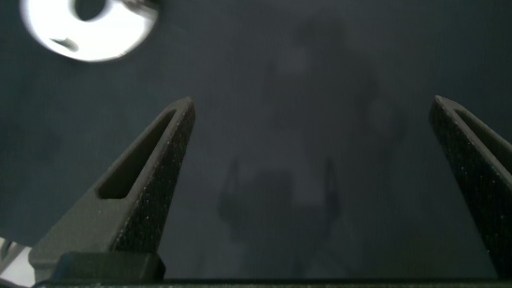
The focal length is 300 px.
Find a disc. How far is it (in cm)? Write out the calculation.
Position in the image: (50, 21)
Edge pixels: (21, 7), (154, 7)
Span in pixels = 154 - 21 = 133 px
Real span ~ 15.2 cm
Depth = focal length * real span / span in pixels = 300 * 15.2 / 133 = 34.3 cm
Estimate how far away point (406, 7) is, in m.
0.381
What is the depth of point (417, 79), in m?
0.371
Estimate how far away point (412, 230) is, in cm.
34.8
